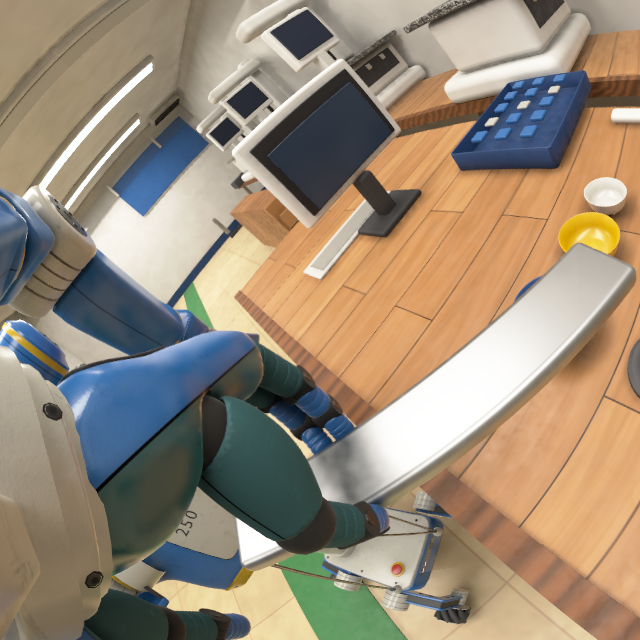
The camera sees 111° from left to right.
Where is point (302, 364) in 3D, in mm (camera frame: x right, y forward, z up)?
(-48, 901, -122)

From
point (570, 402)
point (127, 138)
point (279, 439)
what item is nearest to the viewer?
point (279, 439)

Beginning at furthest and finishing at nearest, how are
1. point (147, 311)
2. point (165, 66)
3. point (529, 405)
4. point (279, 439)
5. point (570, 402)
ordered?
point (165, 66)
point (529, 405)
point (570, 402)
point (147, 311)
point (279, 439)

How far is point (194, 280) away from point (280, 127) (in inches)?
272.46

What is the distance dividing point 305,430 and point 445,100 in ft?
6.233

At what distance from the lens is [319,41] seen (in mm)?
1684

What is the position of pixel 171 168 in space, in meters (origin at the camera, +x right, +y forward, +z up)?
(-3.248, 6.212, 3.313)

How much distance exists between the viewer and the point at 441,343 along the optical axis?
0.626 meters

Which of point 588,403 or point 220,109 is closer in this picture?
point 588,403

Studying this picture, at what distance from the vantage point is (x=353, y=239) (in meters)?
1.132

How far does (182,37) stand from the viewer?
329.0 cm

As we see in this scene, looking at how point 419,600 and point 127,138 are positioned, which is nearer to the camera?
point 419,600

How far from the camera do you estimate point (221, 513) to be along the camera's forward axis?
0.440 m

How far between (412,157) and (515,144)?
0.511 meters

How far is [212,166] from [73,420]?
308.43 inches

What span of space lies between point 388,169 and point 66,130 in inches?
161.67

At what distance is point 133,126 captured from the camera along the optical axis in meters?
4.659

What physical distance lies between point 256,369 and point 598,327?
6.55 inches

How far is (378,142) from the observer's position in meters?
0.942

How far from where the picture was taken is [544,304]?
15.0cm

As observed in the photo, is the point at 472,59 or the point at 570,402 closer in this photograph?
the point at 570,402

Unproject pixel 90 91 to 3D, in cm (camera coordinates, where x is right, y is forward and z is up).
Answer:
(-269.6, 255.5, 268.4)

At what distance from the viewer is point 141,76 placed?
3192 millimetres
